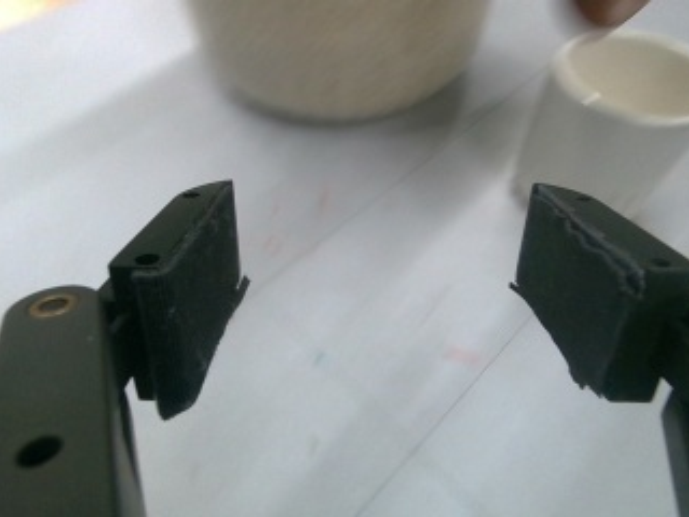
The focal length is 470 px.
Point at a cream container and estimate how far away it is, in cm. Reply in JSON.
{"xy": [341, 54], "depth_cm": 21.2}
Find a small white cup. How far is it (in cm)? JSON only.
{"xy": [623, 115], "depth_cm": 16.9}
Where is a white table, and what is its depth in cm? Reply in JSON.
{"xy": [22, 184], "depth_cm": 24.1}
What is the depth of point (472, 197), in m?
0.237
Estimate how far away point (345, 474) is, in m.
0.162
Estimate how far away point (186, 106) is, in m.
0.278
